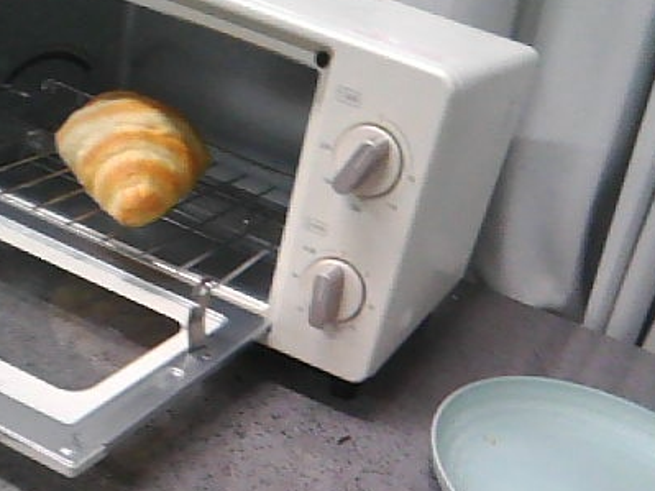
Question: What width must the gripper clear to close on the bread located at column 132, row 148?
Answer: Somewhere near 0.072 meters.

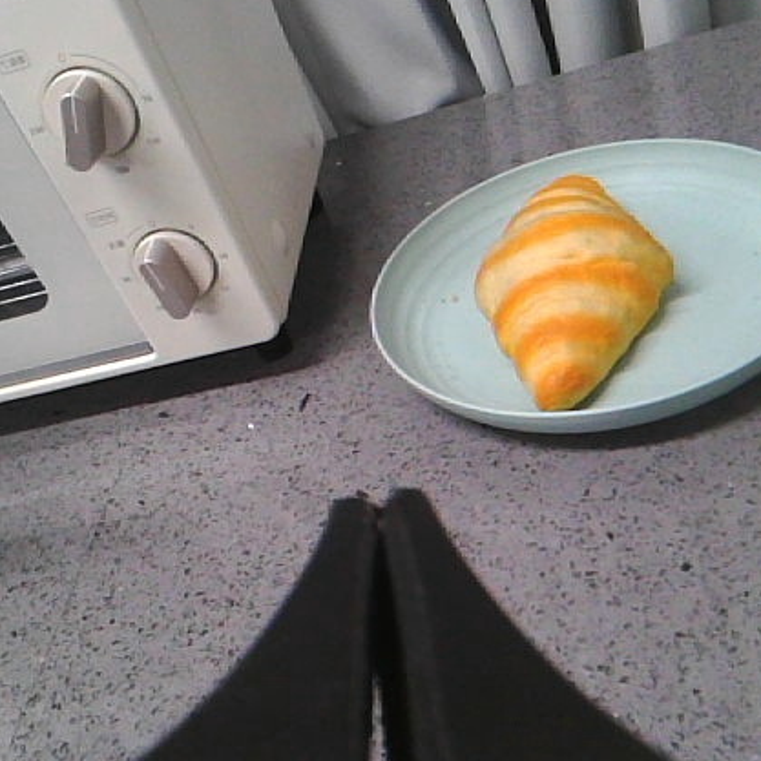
Question: What width must the gripper clear to close on the golden striped bread located at column 573, row 274?
Answer: Somewhere near 0.077 meters.

